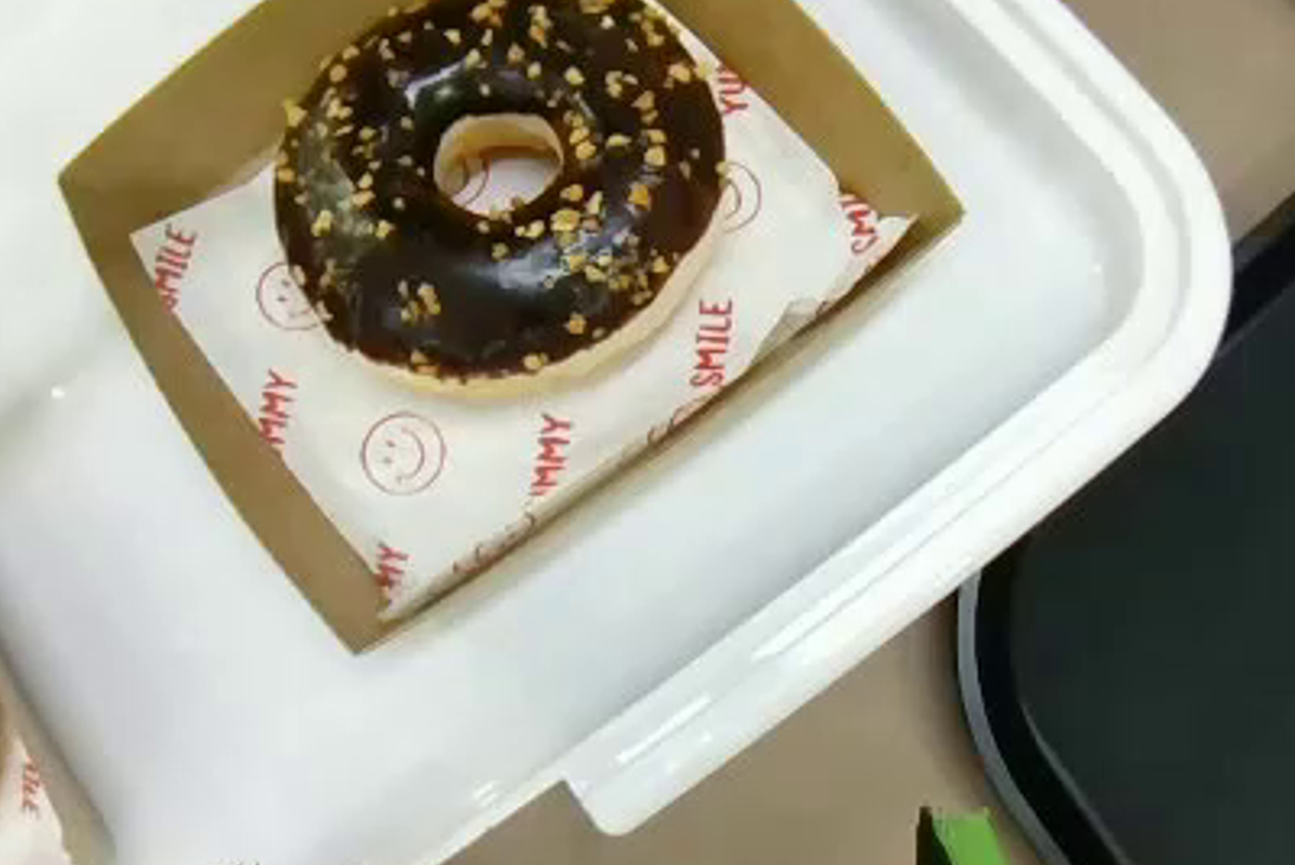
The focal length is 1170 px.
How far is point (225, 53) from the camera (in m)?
0.234
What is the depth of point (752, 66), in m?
0.233
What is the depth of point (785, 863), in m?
0.234
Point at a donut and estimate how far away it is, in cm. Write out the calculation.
Location: (564, 66)
Edge pixels: (309, 300), (697, 67)
Apparent span = sqrt((697 - 309)**2 + (300 - 67)**2) = 453 px
Real span ~ 8.8 cm
Distance = focal length * real span / apparent span = 1170 * 8.8 / 453 = 22.7 cm
